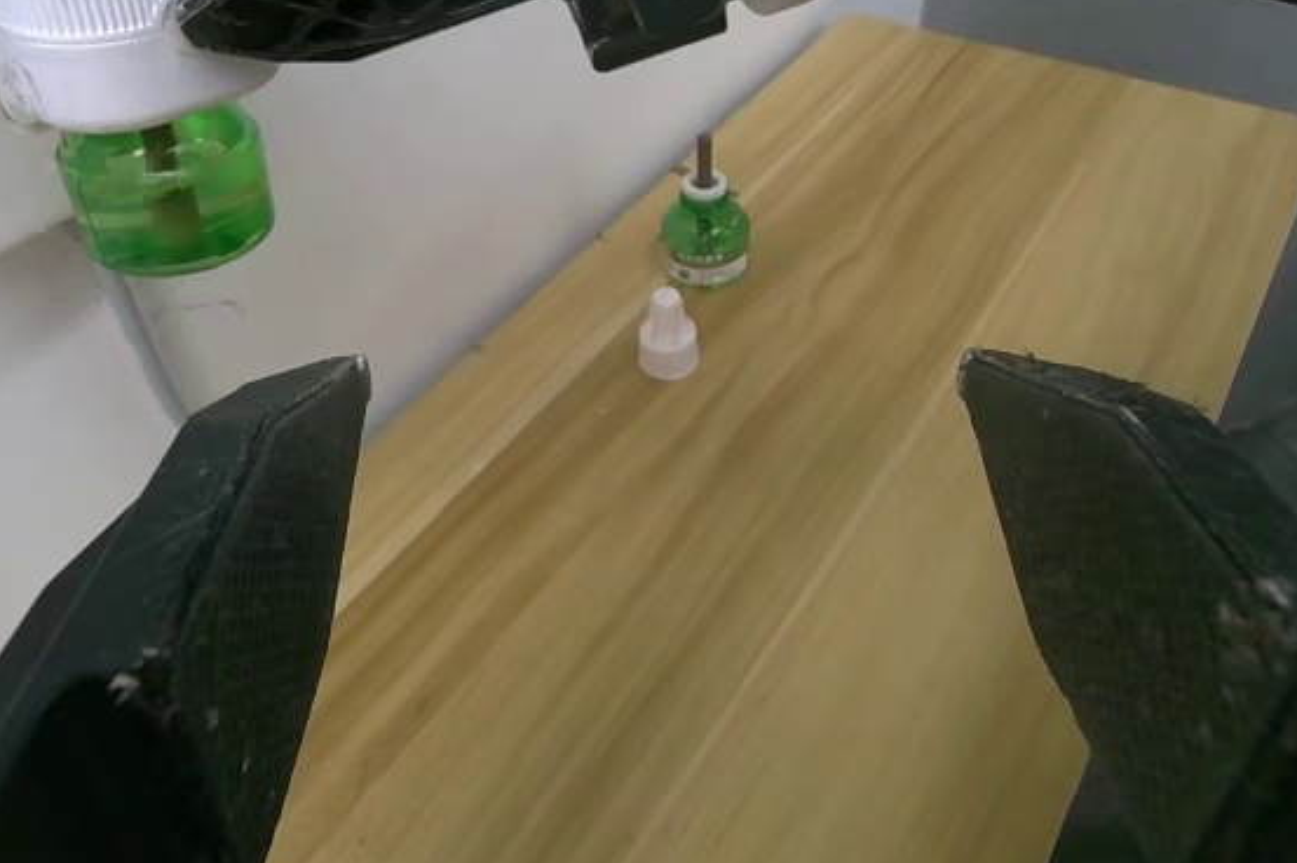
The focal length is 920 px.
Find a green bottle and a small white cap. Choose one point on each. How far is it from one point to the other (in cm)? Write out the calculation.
Green bottle: pixel (704, 226), depth ≈ 47.2 cm
Small white cap: pixel (669, 336), depth ≈ 43.7 cm
Gap in the image plane ≈ 5.9 cm
Depth gap = 47.2 - 43.7 = 3.5 cm
Total distance = sqrt(gap in the image plane^2 + depth gap^2) = sqrt(5.9^2 + 3.5^2) = 6.9 cm
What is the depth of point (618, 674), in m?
0.339
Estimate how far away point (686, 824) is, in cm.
30.0
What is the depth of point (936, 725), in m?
0.317
